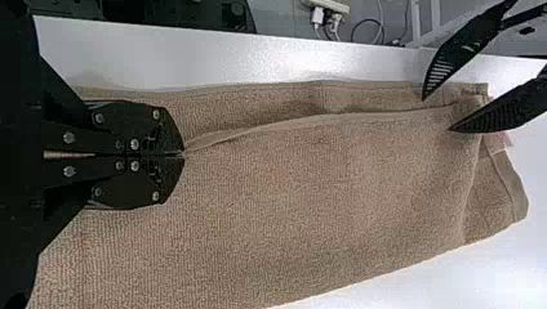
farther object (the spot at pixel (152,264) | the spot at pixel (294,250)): The spot at pixel (294,250).
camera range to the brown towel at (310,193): 244 mm.
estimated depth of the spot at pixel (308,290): 229 mm.
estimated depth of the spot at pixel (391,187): 272 mm.
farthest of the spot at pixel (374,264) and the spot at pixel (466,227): The spot at pixel (466,227).
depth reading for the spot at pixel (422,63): 298 mm.
